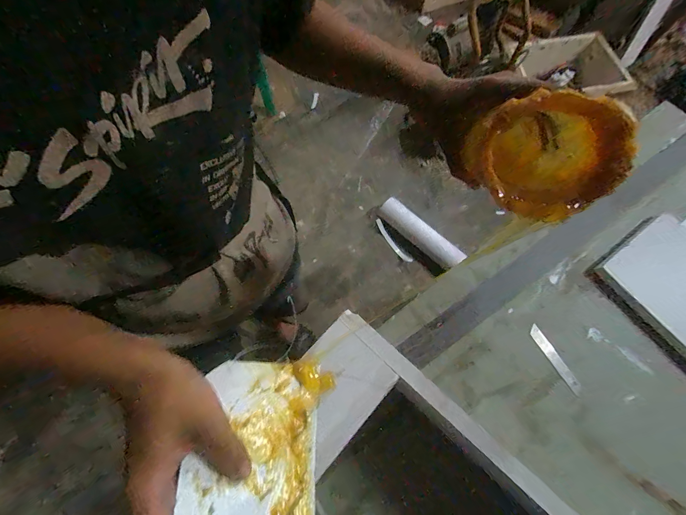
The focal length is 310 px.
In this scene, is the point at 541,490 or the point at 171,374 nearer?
the point at 171,374

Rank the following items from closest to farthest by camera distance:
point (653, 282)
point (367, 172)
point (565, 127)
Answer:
point (565, 127)
point (653, 282)
point (367, 172)

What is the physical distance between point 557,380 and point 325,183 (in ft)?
4.149

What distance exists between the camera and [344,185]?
4.959 ft

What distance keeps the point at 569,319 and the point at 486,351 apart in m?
0.145

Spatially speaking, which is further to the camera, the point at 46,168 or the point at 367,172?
the point at 367,172

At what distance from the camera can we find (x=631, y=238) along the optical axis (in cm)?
60.8

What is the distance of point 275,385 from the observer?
0.969 ft

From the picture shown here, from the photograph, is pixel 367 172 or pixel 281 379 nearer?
pixel 281 379

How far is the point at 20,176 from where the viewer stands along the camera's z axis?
6.63 inches

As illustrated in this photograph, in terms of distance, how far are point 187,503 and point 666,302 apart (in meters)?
0.876

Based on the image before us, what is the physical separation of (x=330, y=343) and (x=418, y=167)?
1422 millimetres

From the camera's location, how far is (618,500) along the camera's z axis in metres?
0.398

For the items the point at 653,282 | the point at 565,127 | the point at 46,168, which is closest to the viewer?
the point at 46,168

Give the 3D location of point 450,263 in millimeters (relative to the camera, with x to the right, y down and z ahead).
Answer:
(449, 27, 1295)

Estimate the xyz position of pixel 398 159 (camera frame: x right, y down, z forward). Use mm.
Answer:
(294, -522, 1651)

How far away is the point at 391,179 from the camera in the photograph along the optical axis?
5.489 feet

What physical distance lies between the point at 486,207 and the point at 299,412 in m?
1.357

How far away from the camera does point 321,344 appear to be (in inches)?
13.06

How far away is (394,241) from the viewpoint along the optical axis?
1.405 metres

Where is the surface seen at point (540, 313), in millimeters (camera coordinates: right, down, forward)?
(308, 86, 484)

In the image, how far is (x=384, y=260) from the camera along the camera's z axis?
1407 mm
